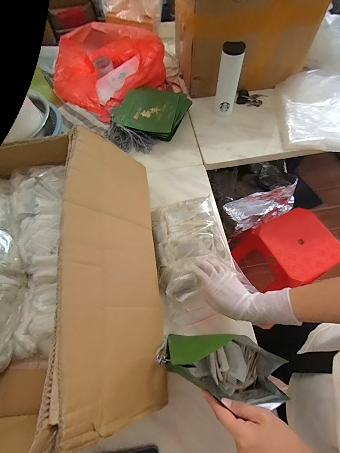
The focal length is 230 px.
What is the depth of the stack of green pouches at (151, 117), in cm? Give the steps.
Endpoints: (115, 107), (178, 128)
True span ≈ 23.4 cm
Span in pixels = sqrt((178 - 115)^2 + (128 - 107)^2) = 66 px
Depth = focal length * true span / span in pixels = 230 * 23.4 / 66 = 81.5 cm
